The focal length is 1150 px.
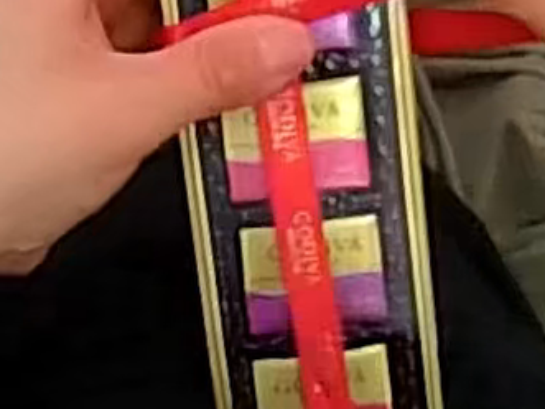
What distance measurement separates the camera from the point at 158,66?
287 millimetres

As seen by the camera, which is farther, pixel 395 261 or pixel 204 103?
pixel 395 261

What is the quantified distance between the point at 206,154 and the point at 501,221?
0.153m

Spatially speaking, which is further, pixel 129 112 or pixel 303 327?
pixel 303 327

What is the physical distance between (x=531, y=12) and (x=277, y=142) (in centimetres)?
8.5

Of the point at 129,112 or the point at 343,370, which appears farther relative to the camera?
the point at 343,370

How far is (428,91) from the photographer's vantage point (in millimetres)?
440

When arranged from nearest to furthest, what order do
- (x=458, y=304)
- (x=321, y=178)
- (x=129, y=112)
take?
(x=129, y=112) → (x=321, y=178) → (x=458, y=304)

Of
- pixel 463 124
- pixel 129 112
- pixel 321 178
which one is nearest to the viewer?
pixel 129 112

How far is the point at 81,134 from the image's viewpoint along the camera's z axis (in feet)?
0.935

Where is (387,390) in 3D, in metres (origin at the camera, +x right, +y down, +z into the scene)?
(0.033, 0.054, 0.331)

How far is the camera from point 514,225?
0.425 meters

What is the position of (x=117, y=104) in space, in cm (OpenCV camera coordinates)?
(-3.8, -2.4, 28.5)

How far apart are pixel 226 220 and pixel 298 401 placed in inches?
2.23

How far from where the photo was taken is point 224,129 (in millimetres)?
319

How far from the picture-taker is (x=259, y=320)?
32.6 centimetres

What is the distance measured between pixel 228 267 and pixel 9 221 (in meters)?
0.063

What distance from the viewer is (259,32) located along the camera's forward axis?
0.966 ft

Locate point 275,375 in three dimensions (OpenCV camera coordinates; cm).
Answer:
(0.1, 4.9, 33.0)

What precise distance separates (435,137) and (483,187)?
26 mm

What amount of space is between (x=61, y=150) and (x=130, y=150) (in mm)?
17

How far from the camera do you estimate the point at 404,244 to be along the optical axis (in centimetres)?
32.5

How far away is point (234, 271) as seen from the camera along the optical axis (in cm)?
32.3
